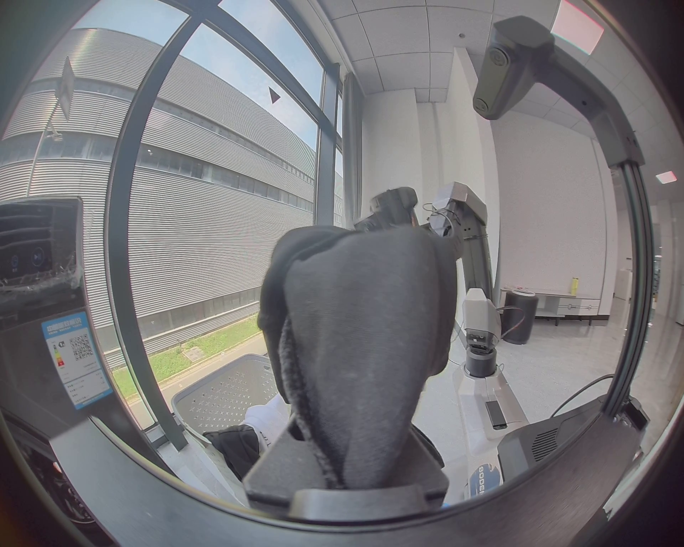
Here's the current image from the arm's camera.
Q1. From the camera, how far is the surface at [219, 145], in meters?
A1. 0.666 meters, roughly.

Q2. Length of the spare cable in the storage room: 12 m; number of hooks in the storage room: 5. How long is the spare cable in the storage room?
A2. The spare cable is 12 m long.

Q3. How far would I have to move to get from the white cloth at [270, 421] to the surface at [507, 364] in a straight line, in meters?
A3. About 1.688 meters, straight-line.

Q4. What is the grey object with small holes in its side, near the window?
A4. A laundry basket

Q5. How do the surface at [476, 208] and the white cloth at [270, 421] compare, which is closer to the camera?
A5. The surface at [476, 208], it seems.

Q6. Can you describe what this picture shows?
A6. A gripper holds up a dark piece of fabric in a bright room with a robot arm, large windows and a ribbed grey building outside.

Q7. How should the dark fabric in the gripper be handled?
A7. Grip it firmly and keep it from snagging.

